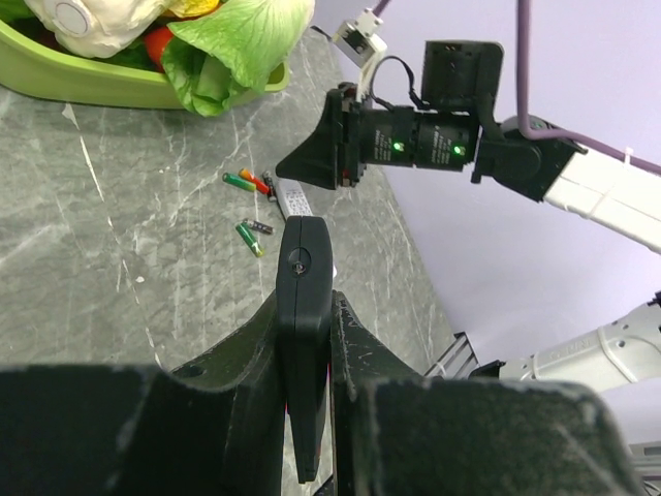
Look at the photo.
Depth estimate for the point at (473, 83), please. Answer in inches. 14.1 inches
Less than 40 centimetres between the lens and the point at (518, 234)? no
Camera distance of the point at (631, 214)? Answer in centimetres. 34.8 centimetres
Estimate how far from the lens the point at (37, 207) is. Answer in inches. 12.1 inches
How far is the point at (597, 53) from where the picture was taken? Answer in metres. 0.653 metres
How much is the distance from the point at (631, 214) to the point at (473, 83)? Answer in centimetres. 17.9 centimetres
